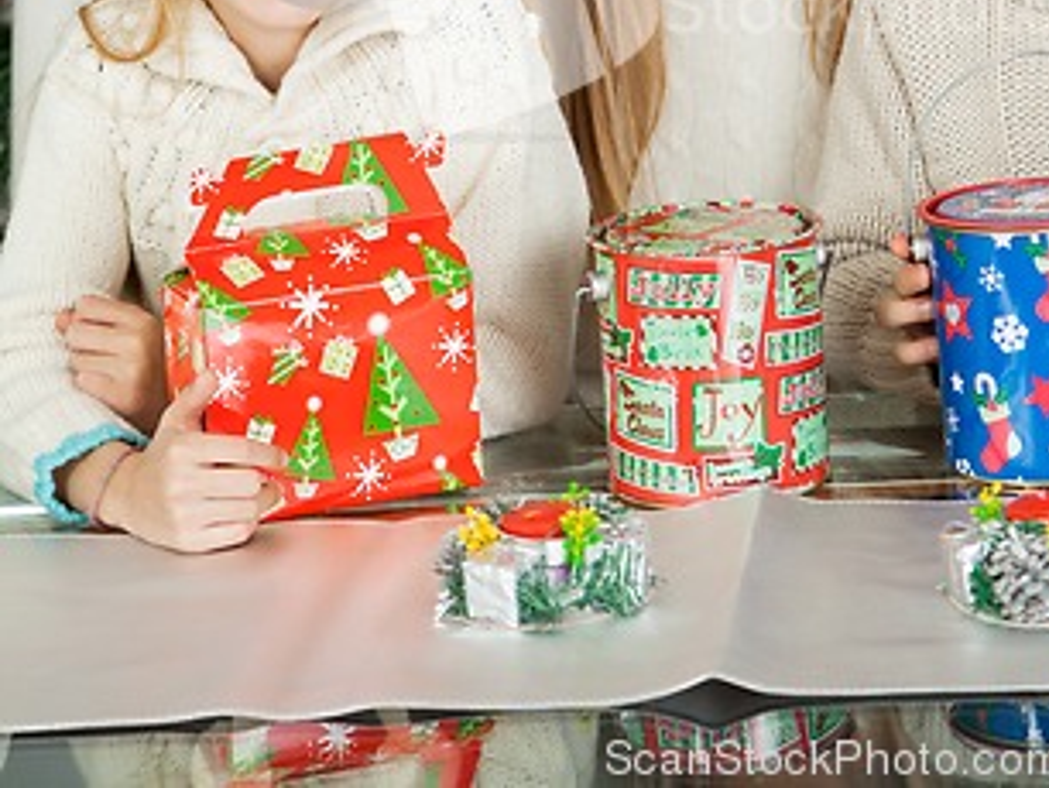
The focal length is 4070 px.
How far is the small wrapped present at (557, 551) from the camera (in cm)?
150.9
